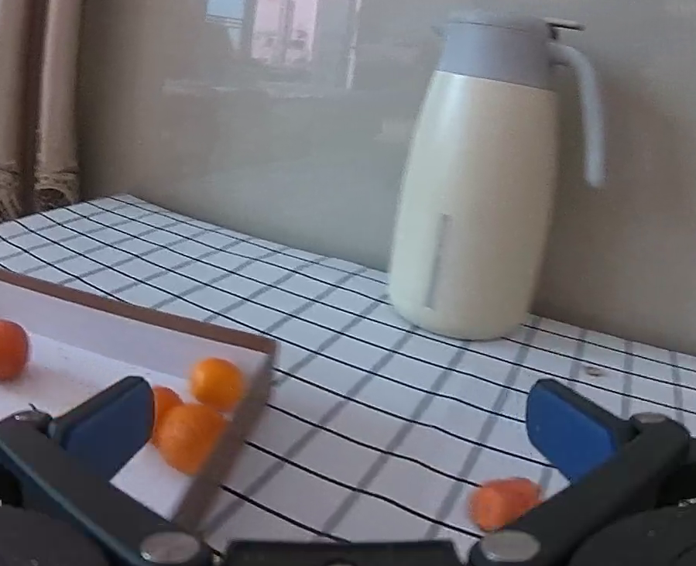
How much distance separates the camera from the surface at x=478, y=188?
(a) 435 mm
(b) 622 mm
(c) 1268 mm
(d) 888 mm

(a)

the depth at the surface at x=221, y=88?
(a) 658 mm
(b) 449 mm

(a)

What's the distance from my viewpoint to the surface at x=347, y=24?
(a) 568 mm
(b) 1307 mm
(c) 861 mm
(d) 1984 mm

(a)

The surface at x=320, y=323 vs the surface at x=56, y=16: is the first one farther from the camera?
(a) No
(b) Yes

(a)

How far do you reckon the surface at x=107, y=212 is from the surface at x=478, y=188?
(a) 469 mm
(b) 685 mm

(a)

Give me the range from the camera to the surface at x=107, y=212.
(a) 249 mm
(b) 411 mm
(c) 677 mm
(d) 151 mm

(c)

